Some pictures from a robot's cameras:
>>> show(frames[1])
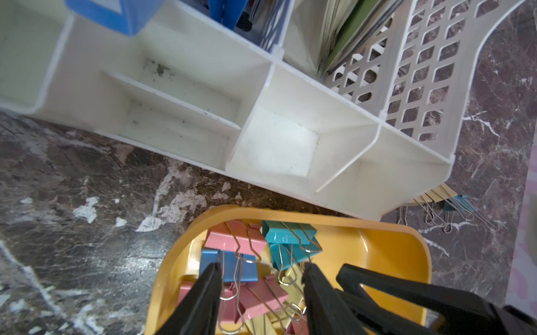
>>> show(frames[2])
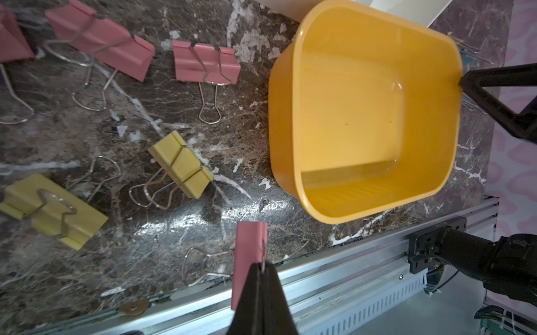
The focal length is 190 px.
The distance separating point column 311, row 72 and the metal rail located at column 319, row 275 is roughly 23.8 centimeters.
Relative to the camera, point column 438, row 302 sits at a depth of 40.1 centimeters.
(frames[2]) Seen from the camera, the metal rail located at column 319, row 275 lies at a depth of 24.9 centimeters.
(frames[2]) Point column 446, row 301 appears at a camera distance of 41.7 centimeters.
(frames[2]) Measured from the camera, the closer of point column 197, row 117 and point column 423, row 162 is point column 197, row 117.
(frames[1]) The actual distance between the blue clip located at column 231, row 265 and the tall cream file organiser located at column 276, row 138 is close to 11.0 centimeters.
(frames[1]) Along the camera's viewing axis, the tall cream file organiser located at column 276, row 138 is 16.6 centimeters out.
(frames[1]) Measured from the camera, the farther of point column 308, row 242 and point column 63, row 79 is point column 308, row 242.
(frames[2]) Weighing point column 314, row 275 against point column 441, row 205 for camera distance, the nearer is point column 314, row 275.
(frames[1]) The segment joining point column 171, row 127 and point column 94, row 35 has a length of 7.3 centimeters.
